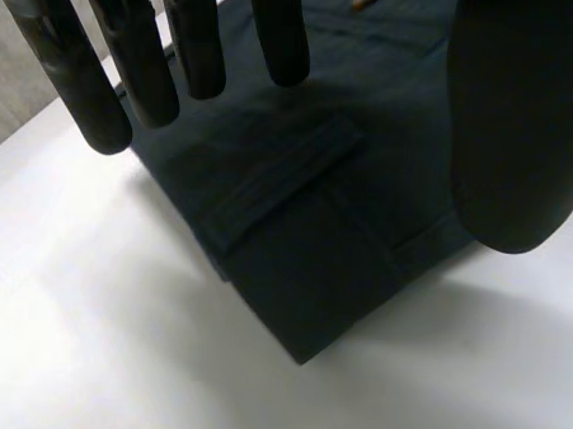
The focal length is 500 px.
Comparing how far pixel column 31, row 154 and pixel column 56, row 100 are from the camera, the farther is pixel column 56, row 100.
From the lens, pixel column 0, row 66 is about 56.5 cm away.
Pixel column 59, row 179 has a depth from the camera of 37.9 cm.
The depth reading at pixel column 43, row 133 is 49.5 cm.
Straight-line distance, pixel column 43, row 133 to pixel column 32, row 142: 1.4 cm.
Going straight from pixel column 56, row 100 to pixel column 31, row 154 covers 17.1 cm.
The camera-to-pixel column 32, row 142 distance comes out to 49.2 cm.
